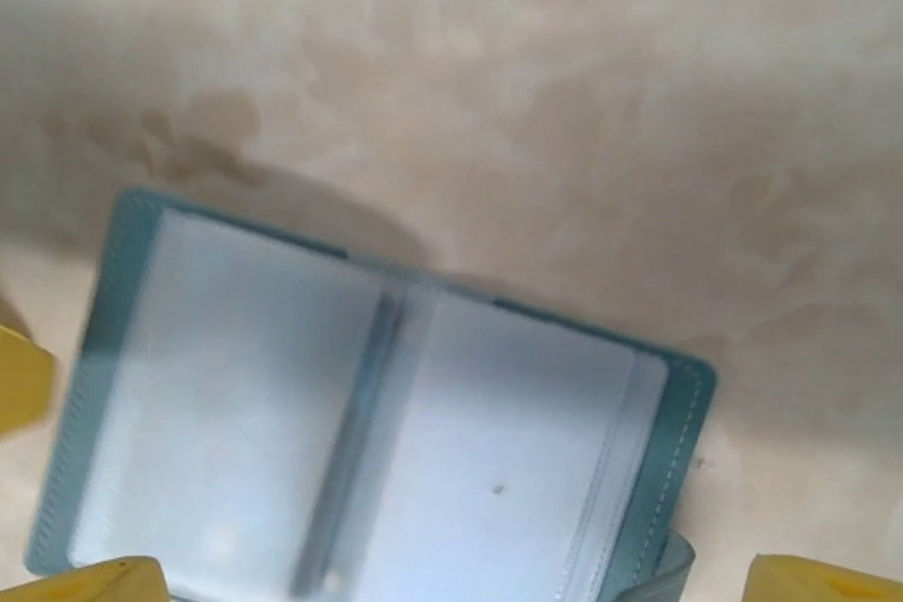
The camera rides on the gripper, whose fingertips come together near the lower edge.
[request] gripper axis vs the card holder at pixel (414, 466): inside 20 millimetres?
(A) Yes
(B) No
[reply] B
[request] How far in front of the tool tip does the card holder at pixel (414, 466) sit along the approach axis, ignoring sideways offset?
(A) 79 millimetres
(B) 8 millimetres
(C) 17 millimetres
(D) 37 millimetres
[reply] A
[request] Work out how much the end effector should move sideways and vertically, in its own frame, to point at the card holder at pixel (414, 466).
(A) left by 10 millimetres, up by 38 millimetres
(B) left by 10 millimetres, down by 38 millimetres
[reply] B
